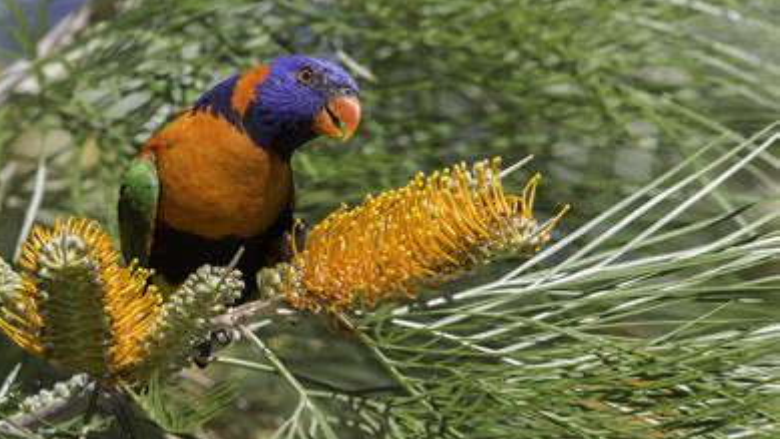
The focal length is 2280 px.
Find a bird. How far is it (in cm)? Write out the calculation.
Position in the image: (231, 169)
Edge pixels: (141, 263), (335, 63)
Span in the image = √((335 - 141)² + (263 - 63)²) = 279 px
Actual span ≈ 14.4 cm
Distance = focal length × actual span / span in the image = 2280 × 14.4 / 279 = 117.7 cm
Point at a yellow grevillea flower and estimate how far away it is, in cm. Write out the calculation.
Position in the image: (416, 237)
Edge pixels: (285, 281), (566, 207)
Span in the image = √((566 - 285)² + (281 - 207)²) = 291 px
Actual span ≈ 10.8 cm
Distance = focal length × actual span / span in the image = 2280 × 10.8 / 291 = 84.6 cm
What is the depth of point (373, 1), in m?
1.143
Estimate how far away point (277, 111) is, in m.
1.170
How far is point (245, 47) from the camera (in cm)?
115.9
